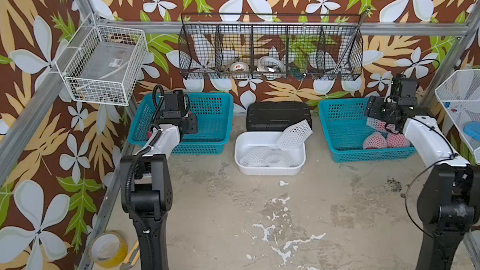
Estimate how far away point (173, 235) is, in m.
0.908
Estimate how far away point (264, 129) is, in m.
1.121
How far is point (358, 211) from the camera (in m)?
0.965
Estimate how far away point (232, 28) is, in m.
0.936
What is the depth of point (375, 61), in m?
1.069
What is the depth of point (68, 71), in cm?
78.1
